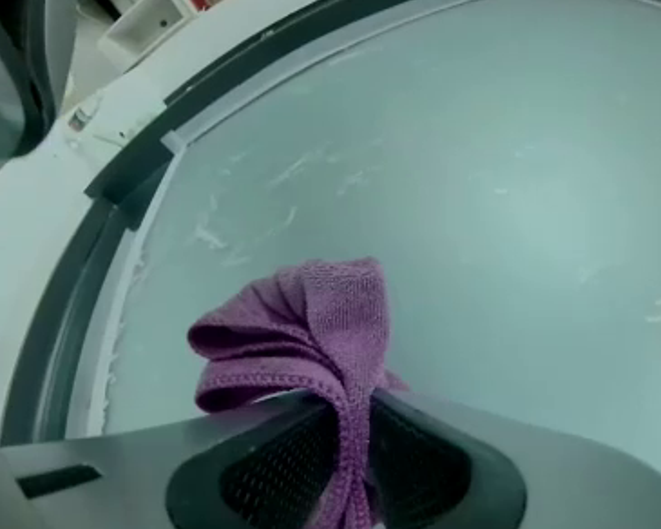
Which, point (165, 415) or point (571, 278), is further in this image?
point (165, 415)

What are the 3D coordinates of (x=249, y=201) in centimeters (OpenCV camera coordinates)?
(-10.6, -8.1, 34.6)

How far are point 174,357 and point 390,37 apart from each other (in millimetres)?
733

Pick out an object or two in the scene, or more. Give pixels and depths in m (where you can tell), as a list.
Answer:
- glass (591,165)
- cloth (303,346): 0.106 m

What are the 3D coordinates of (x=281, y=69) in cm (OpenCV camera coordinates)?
(-13.5, -50.3, 61.7)

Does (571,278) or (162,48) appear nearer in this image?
(571,278)

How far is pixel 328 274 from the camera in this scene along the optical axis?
0.108m

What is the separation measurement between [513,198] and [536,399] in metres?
0.138

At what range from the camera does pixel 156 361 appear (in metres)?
0.266

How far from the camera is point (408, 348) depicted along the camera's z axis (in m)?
0.156

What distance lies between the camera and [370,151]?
0.284 m

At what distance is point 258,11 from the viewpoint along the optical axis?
110.4 cm

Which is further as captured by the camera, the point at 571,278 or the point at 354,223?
the point at 354,223

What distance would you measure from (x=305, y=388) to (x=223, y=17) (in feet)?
5.837

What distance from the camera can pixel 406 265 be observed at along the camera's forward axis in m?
0.187

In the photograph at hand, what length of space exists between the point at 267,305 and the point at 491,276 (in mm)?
133

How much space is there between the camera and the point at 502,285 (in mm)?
147

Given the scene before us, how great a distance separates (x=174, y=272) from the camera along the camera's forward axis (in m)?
0.344
